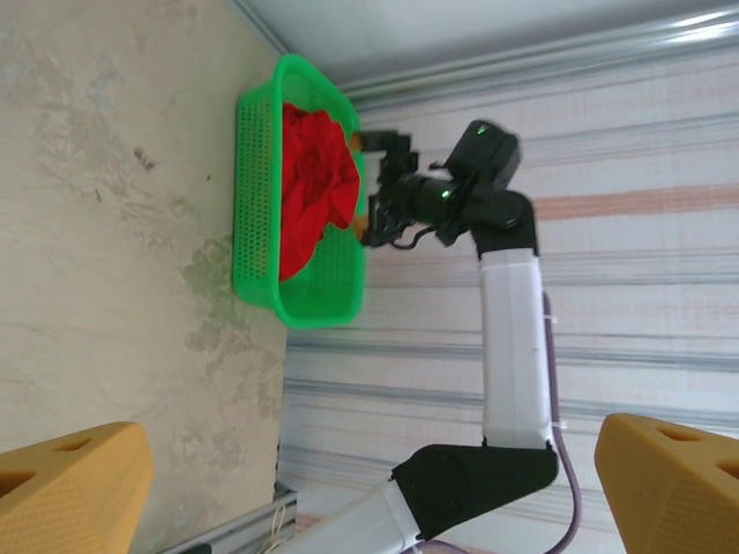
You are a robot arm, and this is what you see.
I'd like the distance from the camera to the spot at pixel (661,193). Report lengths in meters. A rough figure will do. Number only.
0.64

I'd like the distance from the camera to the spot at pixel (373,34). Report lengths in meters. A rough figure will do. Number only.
0.81

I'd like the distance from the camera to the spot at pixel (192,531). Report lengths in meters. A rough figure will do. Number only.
0.55

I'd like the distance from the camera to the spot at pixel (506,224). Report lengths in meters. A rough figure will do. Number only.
0.43

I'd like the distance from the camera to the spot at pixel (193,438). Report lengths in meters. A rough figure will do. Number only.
0.56

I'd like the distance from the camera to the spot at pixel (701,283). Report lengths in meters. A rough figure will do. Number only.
0.60

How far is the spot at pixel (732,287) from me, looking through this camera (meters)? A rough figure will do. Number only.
0.59

